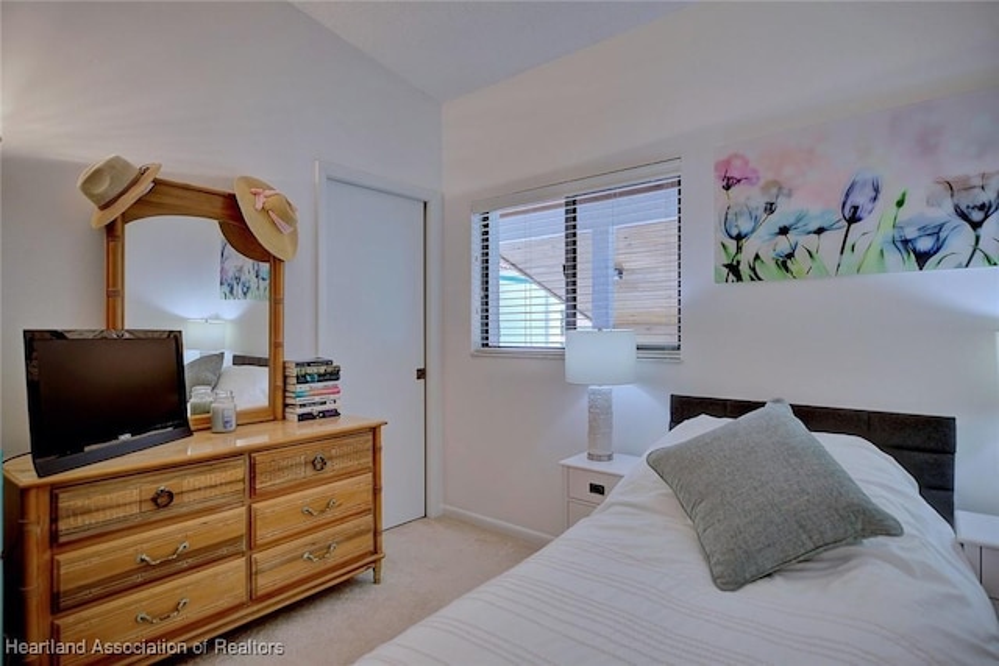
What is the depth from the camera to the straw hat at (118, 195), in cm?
193.2
